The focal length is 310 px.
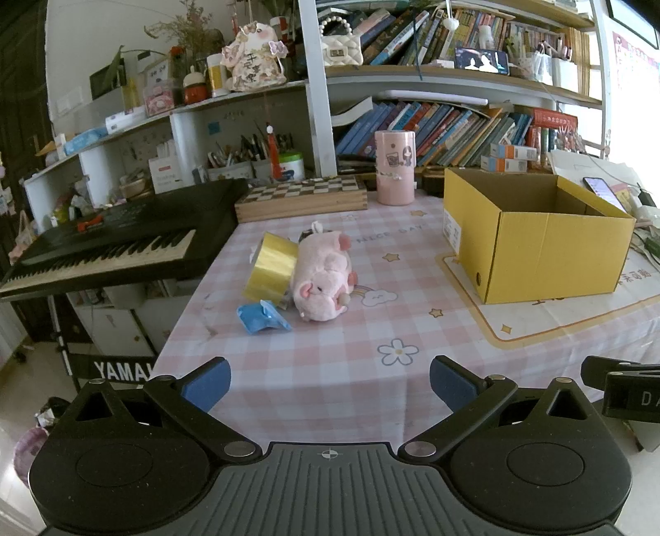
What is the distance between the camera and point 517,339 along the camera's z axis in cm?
28.2

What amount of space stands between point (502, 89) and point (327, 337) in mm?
907

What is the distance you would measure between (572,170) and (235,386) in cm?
89.2

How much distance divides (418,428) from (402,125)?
29.08 inches

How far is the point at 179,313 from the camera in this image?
3.437ft

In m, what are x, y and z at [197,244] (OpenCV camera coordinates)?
(-0.253, -0.076, 0.542)

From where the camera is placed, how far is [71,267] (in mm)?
569

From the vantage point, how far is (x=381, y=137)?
58.2 cm

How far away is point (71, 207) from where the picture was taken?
824 millimetres

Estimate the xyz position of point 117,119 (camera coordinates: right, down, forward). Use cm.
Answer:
(-65.1, -50.3, 66.7)

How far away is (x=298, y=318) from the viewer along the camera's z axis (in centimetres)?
35.2

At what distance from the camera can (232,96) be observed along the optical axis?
664 millimetres

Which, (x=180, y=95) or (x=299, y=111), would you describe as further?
(x=299, y=111)

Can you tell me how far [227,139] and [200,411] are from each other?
3.449 feet

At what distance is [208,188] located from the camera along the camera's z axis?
0.72m

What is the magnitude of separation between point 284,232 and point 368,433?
1.294ft

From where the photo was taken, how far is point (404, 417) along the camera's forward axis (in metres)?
0.30

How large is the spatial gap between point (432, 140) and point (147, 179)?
2.979ft

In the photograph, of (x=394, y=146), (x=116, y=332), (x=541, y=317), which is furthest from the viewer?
(x=116, y=332)

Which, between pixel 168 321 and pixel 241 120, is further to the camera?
pixel 168 321

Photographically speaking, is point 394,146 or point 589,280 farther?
point 394,146

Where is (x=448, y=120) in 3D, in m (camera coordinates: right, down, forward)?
(0.325, -0.458, 0.730)

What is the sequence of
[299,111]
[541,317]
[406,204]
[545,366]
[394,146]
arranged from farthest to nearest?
[299,111] → [406,204] → [394,146] → [541,317] → [545,366]
